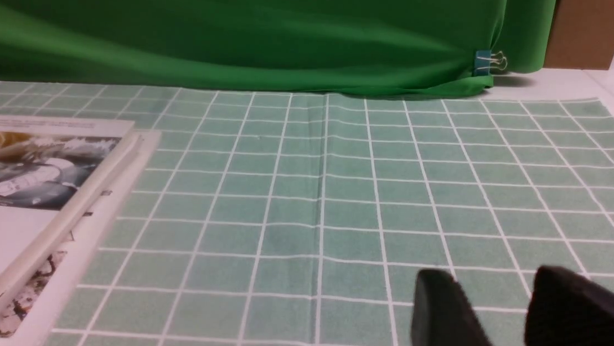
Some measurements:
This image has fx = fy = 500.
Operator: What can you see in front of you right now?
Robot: I see a flat surface covered with a pale green and white grid, with green fabric hanging along the back, a clip on the fabric, and part of a printed picture at the left.
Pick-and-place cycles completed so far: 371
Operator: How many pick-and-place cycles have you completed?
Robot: 371 cycles
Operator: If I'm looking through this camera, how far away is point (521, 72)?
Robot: Estimated at 26.2 in.
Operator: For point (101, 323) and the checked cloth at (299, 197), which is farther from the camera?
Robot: The checked cloth at (299, 197), I'd say.
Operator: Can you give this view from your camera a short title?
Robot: Empty grid surface with green backdrop
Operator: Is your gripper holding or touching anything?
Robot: No, nothing can be seen held or touched by the dark, blurry fingers at the bottom edge.
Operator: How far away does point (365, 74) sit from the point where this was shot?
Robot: Somewhere near 25.1 in.
